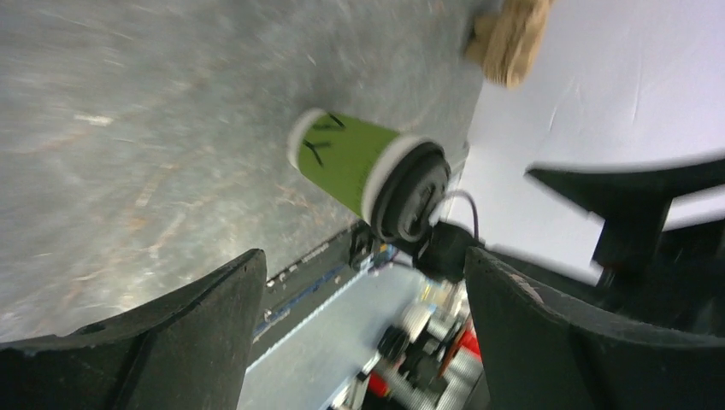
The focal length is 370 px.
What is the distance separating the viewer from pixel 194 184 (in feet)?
0.872

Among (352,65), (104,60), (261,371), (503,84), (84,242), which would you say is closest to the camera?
(104,60)

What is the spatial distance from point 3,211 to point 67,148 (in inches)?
1.63

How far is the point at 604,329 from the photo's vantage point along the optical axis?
0.220 feet

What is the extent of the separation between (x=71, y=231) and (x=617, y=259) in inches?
14.01

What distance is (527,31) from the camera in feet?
1.616

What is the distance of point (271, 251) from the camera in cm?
38.0

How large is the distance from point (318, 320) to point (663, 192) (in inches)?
17.61

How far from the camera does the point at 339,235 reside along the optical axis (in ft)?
1.601

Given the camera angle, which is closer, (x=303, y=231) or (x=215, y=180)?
(x=215, y=180)

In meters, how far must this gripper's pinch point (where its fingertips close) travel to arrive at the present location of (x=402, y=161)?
0.134

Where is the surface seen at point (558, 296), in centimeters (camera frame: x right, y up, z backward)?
(4.7, -2.2, -9.1)

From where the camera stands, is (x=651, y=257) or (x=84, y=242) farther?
(x=651, y=257)

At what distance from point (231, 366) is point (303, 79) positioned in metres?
0.251

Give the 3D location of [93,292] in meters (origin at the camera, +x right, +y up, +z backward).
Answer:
(-0.179, -0.056, -0.239)

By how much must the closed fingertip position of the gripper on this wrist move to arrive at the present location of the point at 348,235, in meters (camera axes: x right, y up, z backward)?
(-0.026, -0.021, -0.358)

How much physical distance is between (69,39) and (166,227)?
130 mm

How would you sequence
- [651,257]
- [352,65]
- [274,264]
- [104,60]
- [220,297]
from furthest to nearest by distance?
[274,264], [352,65], [651,257], [104,60], [220,297]

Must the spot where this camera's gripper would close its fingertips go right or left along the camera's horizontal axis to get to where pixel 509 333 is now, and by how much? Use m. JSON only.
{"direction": "right", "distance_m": 0.040}

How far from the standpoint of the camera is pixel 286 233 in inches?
15.27

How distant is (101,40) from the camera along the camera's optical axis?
18.2 cm

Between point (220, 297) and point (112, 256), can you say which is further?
point (112, 256)

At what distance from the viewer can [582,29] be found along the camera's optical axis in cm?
60.0

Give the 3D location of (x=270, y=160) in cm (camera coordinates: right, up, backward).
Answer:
(-8.5, 4.0, -31.9)

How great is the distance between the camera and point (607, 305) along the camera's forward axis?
21.2 cm

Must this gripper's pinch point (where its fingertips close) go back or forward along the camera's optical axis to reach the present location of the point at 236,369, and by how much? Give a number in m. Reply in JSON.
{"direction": "back", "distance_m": 0.037}

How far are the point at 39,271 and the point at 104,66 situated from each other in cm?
12.1
